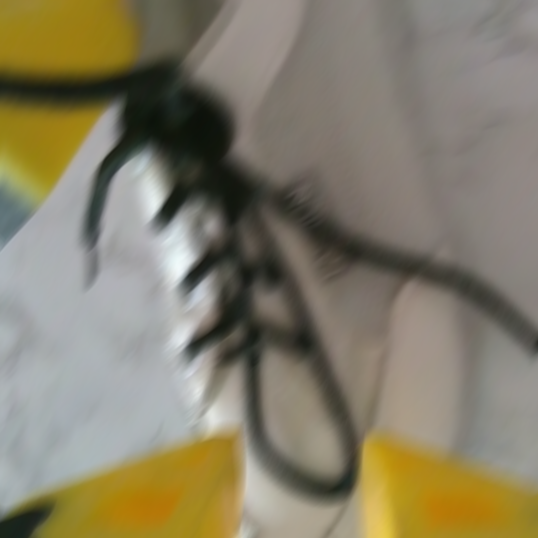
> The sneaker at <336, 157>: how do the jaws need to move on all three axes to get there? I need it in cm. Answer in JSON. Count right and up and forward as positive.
{"right_cm": 0.9, "up_cm": 4.5, "forward_cm": 6.4}
